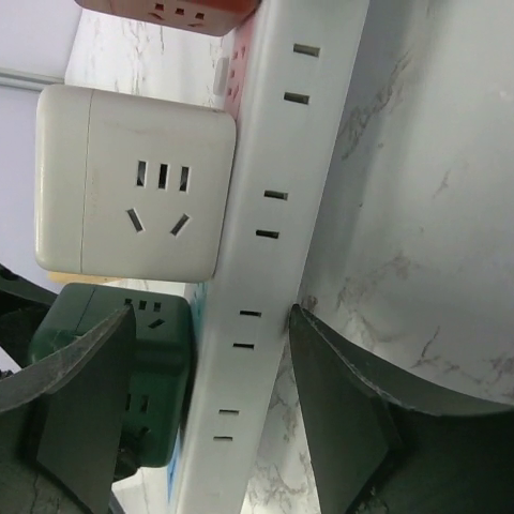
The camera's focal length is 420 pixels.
Against the long white power strip, is the white cube at (135, 168) down or up in the picture?

Down

Is the white cube at (135, 168) more than 0.039 metres wide? True or false?

True

In which horizontal direction must the white cube at (135, 168) be translated to be centred in the frame?

Right

Against the long white power strip, is the white cube at (135, 168) positioned right or left in this shot?

Left

